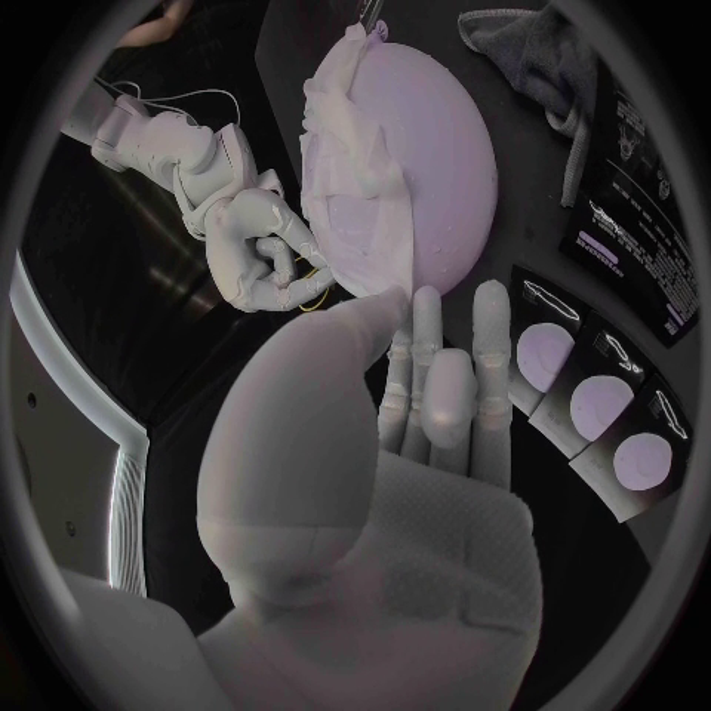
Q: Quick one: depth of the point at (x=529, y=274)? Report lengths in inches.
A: Its depth is about 6.2 inches.
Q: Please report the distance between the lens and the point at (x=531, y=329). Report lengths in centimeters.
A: Somewhere near 17.9 centimeters.
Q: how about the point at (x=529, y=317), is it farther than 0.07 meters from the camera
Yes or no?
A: yes
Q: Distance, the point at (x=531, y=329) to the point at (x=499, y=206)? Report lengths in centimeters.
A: That's roughly 11.5 centimeters.
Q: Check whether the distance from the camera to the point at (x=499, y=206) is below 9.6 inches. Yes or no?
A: yes
